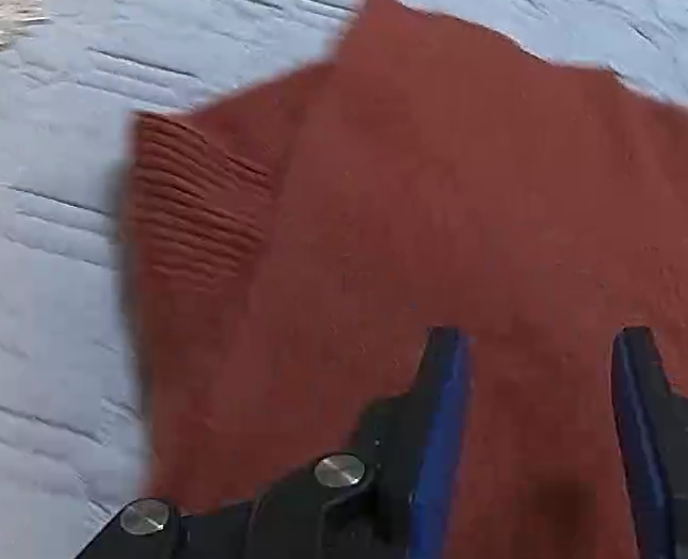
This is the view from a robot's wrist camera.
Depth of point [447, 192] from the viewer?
18.0 centimeters
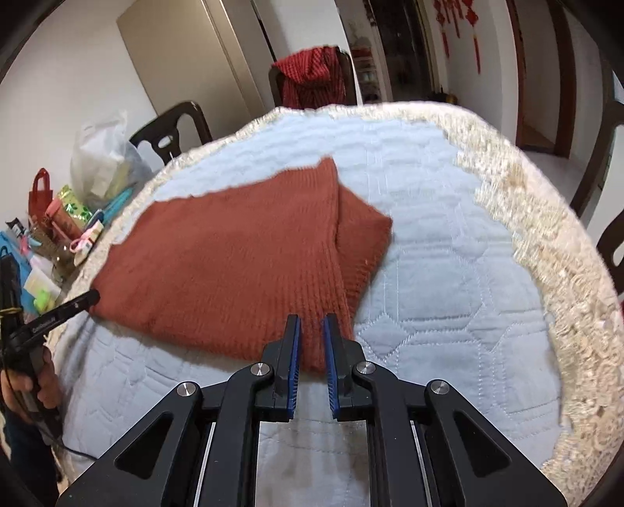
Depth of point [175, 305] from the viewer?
16.1 centimeters
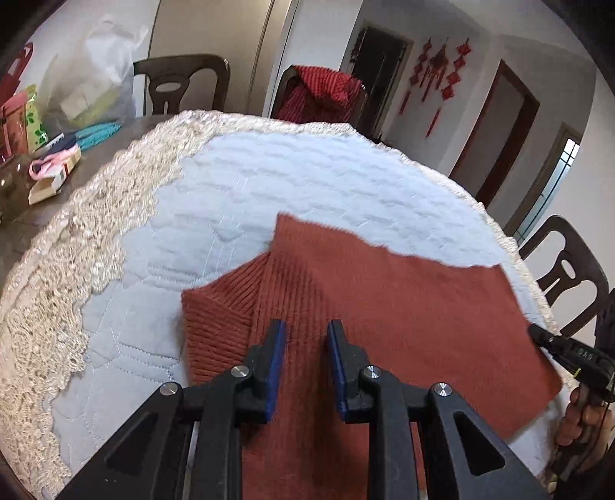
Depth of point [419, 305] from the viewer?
16.7 centimeters
